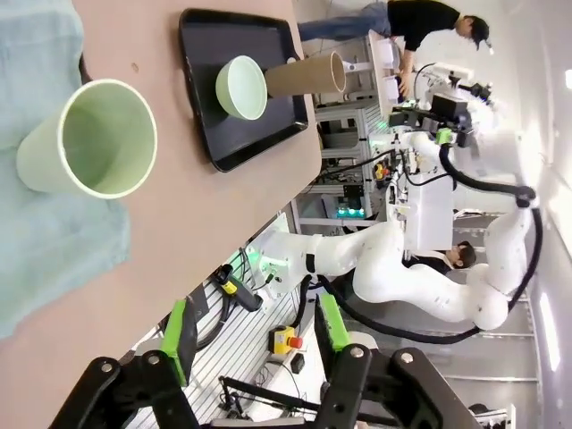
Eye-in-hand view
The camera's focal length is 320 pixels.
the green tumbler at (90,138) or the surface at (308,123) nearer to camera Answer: green tumbler at (90,138)
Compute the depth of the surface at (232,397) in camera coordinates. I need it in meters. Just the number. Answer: 0.74
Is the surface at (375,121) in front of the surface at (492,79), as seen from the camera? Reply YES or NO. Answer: YES
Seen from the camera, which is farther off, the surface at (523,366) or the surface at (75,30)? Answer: surface at (523,366)
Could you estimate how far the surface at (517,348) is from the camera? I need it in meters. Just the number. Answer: 2.72
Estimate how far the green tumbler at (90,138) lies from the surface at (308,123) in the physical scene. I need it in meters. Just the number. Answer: 0.69
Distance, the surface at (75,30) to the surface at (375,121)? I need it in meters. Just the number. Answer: 2.35
